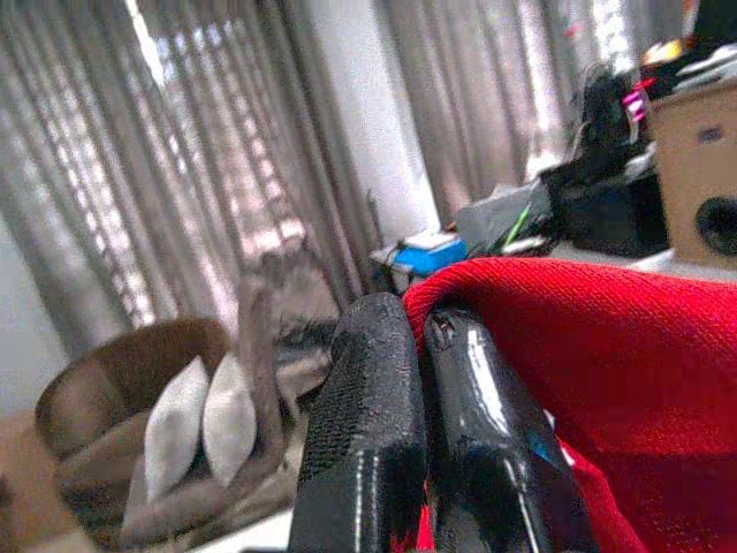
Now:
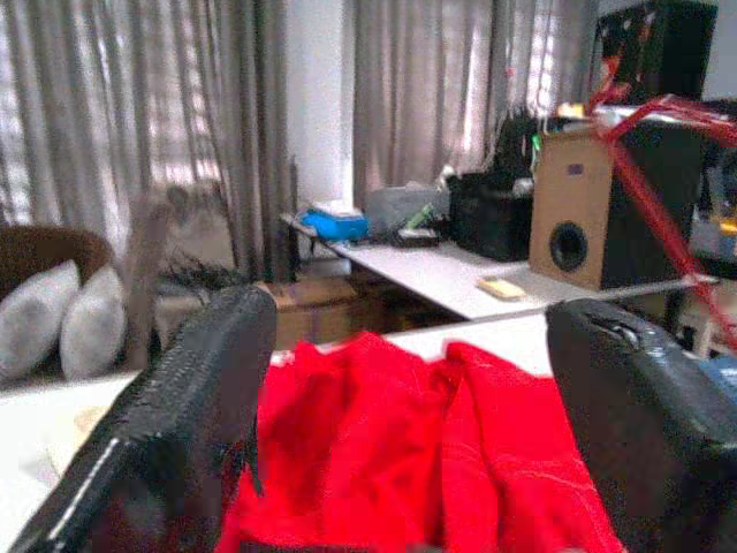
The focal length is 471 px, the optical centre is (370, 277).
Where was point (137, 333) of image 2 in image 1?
[267, 416]
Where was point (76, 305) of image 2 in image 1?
[210, 403]
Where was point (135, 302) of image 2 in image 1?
[258, 383]
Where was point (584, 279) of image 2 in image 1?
out of view
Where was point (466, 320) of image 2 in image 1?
hidden
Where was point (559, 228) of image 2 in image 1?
[706, 207]
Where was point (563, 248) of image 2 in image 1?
[718, 229]
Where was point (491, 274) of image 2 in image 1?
hidden
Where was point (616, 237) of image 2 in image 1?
out of view
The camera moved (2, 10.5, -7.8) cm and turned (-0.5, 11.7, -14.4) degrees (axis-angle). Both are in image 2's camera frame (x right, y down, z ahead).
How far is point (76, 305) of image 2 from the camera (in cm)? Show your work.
In image 1: (210, 403)
Lens distortion: small
With the camera's turn undone = (210, 403) rotated by (0.5, -11.7, 14.4) degrees = (64, 351)
Parallax in y = 351 - 305 = 46 px
Pixels from centre = 351 - 277 = 74 px
Depth = (focal length × move down - pixels from centre × move ahead) / parallax = (471 × 10.5 - 74 × (-7.8)) / 46 = (4945.5 - (-577.2)) / 46 = 5522.7 / 46 = 120.1 cm
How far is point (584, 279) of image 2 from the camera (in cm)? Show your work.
In image 1: out of view, so can't triangulate
Estimated depth ≈ 98.9 cm
